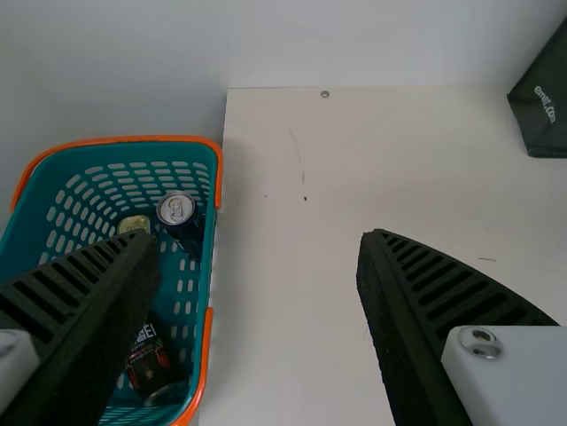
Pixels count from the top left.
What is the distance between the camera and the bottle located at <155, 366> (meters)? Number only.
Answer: 0.469
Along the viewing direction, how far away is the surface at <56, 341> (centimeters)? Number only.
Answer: 7.1
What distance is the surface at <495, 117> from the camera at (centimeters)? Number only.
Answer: 56.0
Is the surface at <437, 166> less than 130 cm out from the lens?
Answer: yes
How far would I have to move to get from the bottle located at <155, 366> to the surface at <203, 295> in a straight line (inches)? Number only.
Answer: 6.9
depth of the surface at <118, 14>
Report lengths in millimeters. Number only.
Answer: 487
